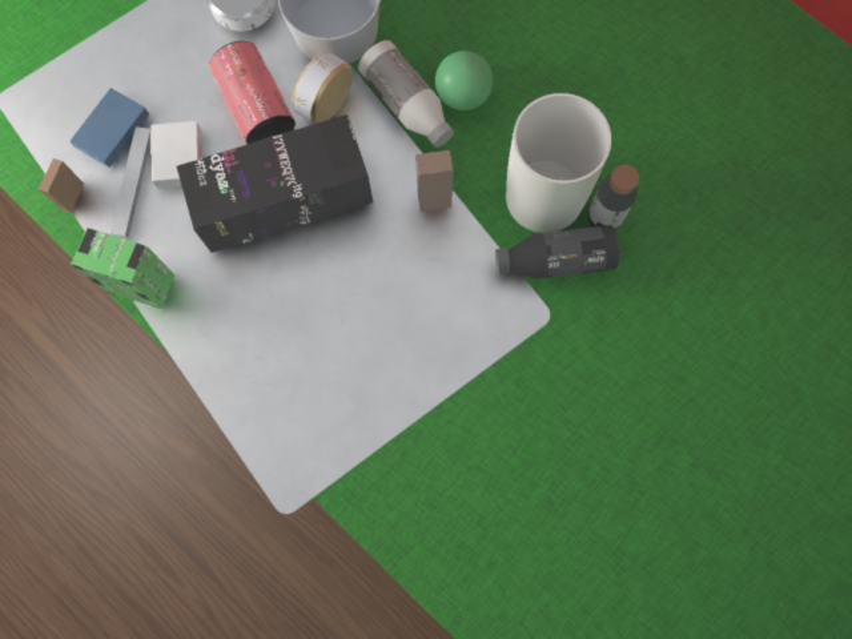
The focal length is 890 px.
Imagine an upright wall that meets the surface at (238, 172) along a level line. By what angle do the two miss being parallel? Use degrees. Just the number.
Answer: 90
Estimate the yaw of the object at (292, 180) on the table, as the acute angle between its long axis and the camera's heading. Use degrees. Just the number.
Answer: 75
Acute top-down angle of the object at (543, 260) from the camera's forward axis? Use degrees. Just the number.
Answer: 86
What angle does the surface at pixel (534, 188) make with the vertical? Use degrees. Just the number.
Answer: 0
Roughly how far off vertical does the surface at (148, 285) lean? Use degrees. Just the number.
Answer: 0
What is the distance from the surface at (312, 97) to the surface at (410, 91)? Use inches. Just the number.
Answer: 5
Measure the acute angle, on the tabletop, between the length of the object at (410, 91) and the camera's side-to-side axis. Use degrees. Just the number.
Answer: 53
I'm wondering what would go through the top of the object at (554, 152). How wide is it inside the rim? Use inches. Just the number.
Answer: 4
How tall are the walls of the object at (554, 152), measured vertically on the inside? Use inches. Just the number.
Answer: 6
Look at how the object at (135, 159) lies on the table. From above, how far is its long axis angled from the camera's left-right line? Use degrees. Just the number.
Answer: 82
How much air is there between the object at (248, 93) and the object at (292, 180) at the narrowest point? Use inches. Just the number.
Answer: 1
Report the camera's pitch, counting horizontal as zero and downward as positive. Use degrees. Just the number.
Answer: 76
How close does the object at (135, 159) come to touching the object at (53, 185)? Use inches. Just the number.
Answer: 2
